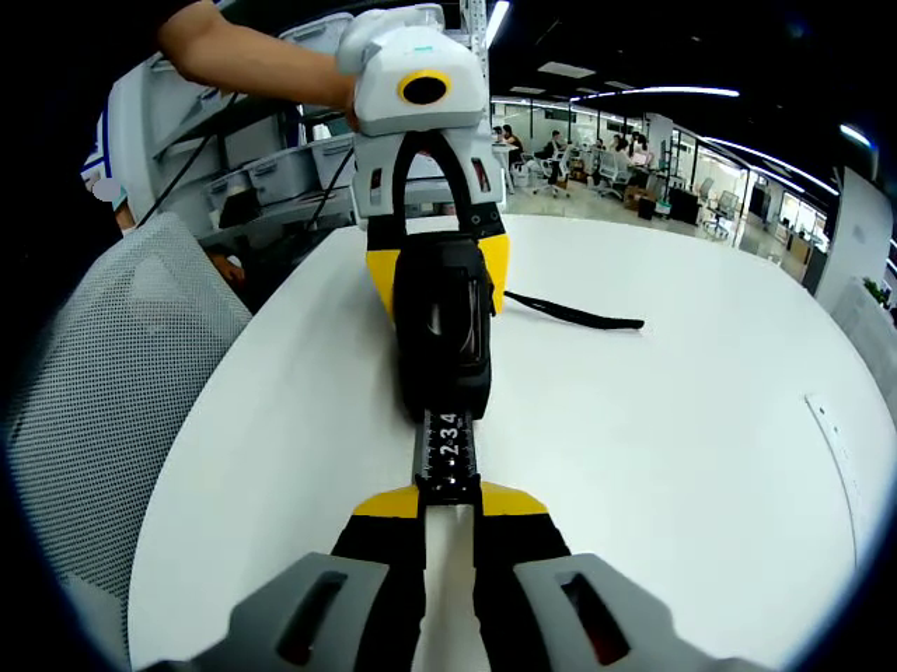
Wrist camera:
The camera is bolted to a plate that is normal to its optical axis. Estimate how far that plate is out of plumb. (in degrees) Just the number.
39
